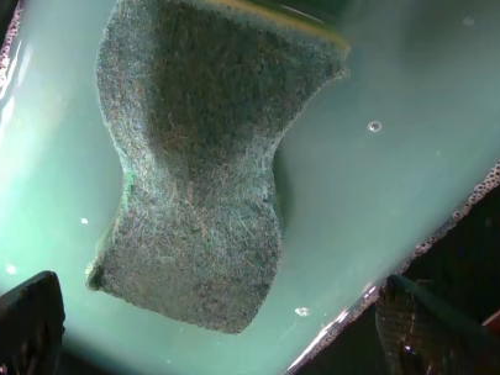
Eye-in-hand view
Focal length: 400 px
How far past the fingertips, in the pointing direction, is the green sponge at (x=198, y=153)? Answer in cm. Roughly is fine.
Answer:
I'd say 5 cm.
